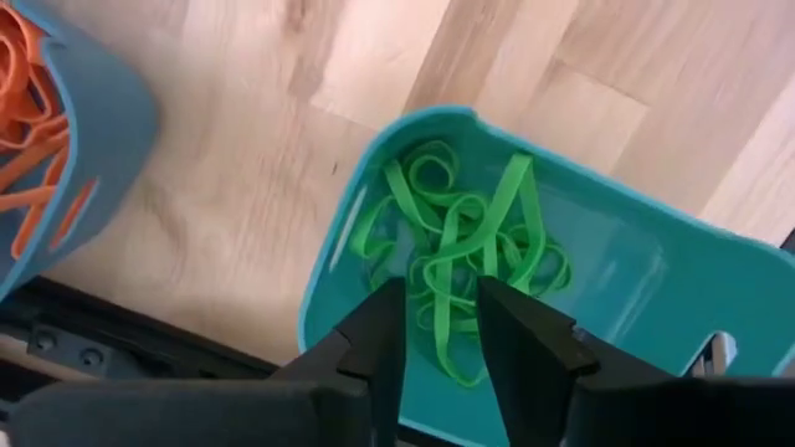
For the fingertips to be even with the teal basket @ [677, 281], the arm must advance 6.1 cm.
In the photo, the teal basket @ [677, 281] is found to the right of the gripper.
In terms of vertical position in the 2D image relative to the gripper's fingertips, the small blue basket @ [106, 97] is further up.
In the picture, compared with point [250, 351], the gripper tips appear higher.
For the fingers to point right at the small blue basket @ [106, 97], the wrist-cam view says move up.
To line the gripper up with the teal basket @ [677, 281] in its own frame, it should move 11.2 cm to the right and 2.7 cm down.
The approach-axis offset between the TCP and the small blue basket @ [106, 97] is 4.3 cm.
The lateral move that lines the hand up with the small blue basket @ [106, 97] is 10.9 cm to the left.
